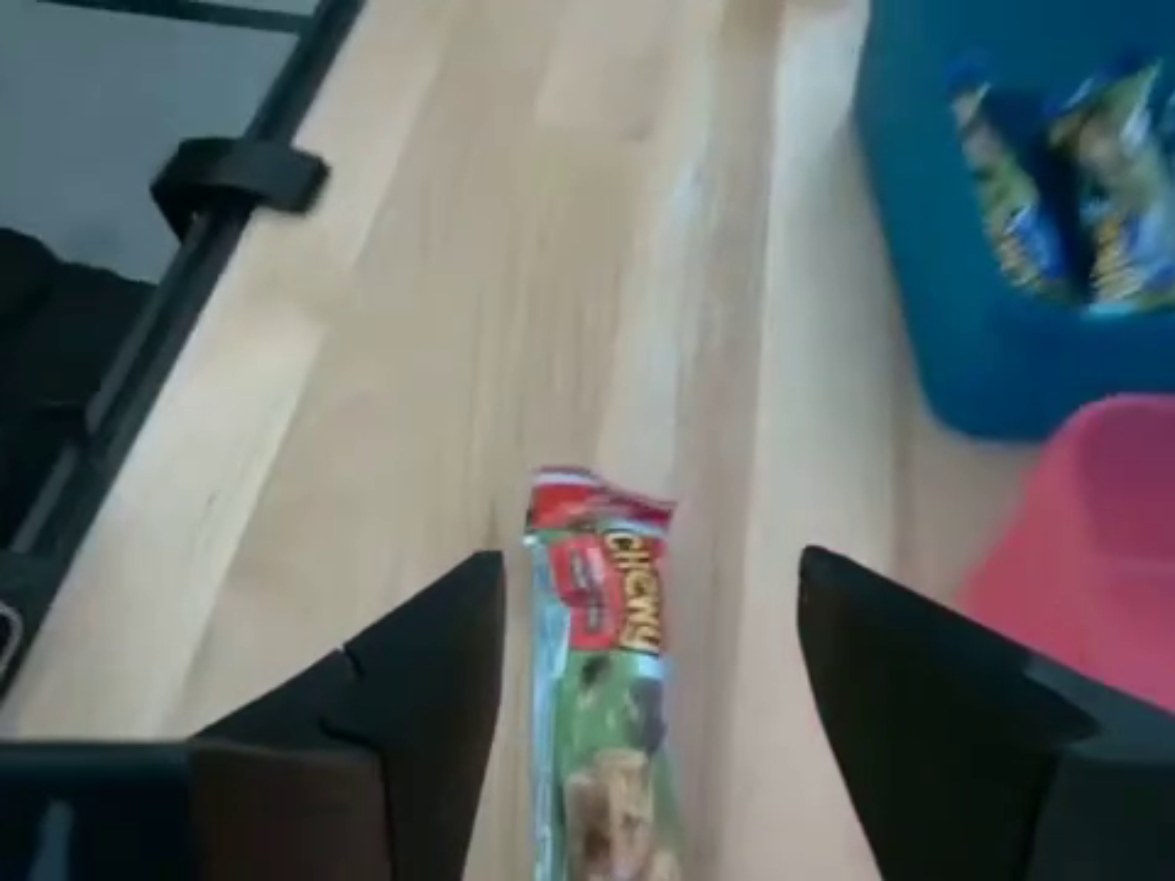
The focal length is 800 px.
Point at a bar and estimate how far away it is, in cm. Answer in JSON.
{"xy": [605, 698], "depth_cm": 18.3}
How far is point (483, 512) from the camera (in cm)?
23.1
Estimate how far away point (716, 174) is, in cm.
30.7
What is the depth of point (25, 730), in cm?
19.9
